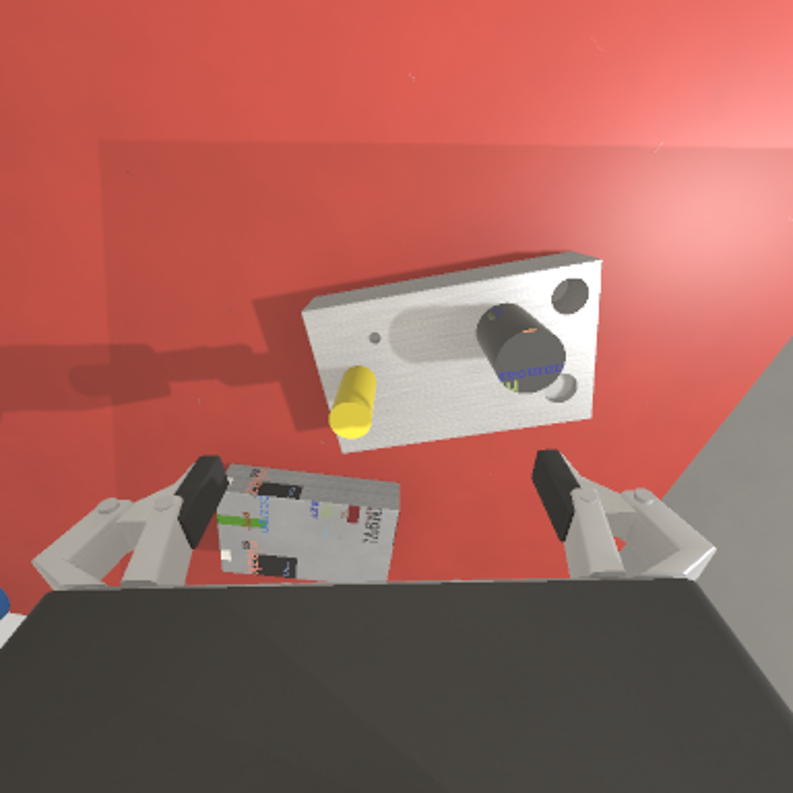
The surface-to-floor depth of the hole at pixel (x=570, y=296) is 2.7 cm.
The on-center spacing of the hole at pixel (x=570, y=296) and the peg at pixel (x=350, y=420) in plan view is 12.2 cm.
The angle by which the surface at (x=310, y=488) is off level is 90 deg.
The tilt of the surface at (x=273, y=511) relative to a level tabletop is 0 deg.
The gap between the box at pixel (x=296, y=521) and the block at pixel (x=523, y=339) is 4.8 cm.
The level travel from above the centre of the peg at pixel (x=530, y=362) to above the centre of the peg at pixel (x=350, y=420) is 8.5 cm.
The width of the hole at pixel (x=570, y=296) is 1.9 cm.
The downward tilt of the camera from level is 63 deg.
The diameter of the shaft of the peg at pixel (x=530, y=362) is 3.0 cm.
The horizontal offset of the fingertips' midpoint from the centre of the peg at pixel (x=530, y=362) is 6.5 cm.
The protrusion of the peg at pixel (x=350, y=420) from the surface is 4.4 cm.
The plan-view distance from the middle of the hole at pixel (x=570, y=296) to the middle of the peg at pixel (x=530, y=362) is 3.7 cm.
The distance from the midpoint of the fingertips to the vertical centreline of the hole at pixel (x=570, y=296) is 10.1 cm.
